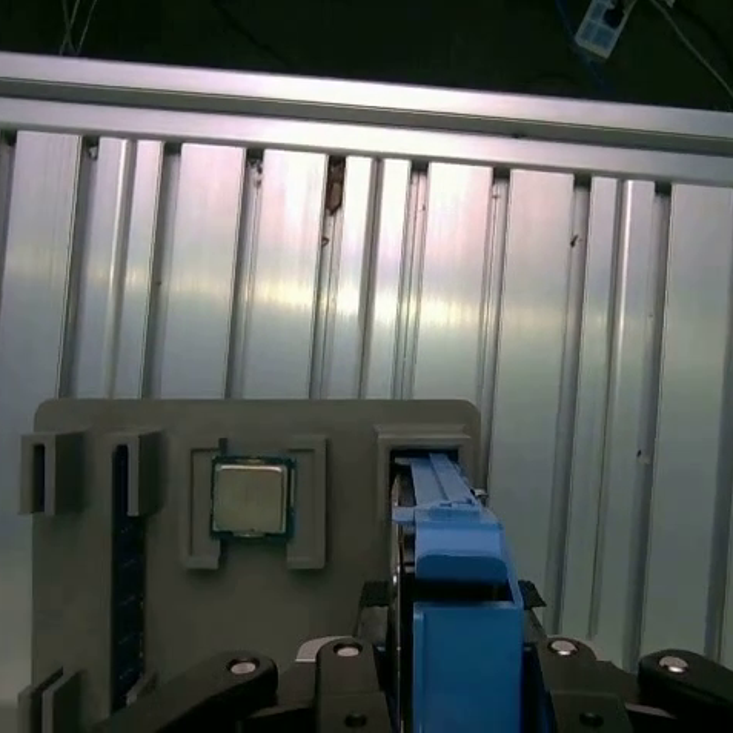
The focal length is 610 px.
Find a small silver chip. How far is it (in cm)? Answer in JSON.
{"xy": [251, 490], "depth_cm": 26.9}
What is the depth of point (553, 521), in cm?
29.3
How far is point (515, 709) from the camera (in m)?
0.12
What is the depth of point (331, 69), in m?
1.13
